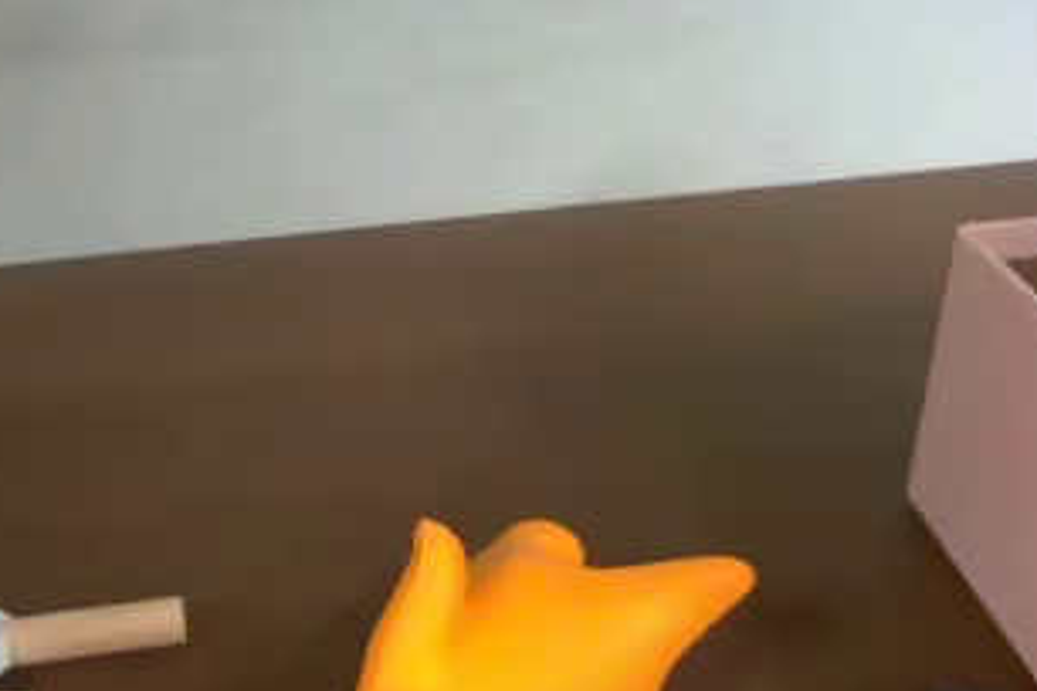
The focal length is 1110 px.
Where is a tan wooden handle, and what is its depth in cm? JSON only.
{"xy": [123, 628], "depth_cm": 34.1}
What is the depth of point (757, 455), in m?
0.407
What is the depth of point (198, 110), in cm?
58.5
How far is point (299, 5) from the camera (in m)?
0.562
